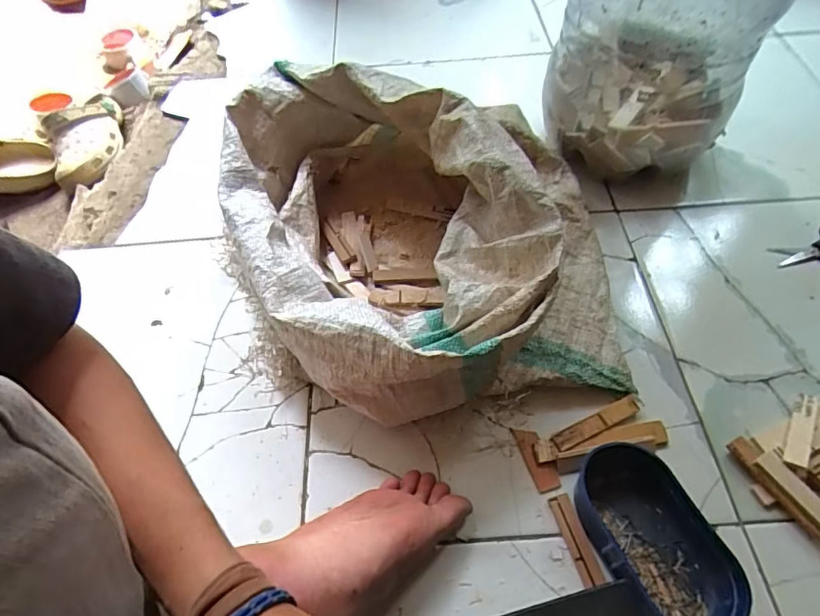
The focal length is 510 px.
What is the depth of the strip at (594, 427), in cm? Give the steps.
Edge pixels: (554, 446), (637, 402)
True span ~ 9.4 cm
Span in pixels = sqrt((637 - 554)**2 + (446 - 402)**2) = 94 px
Depth = focal length * true span / span in pixels = 510 * 9.4 / 94 = 51.0 cm
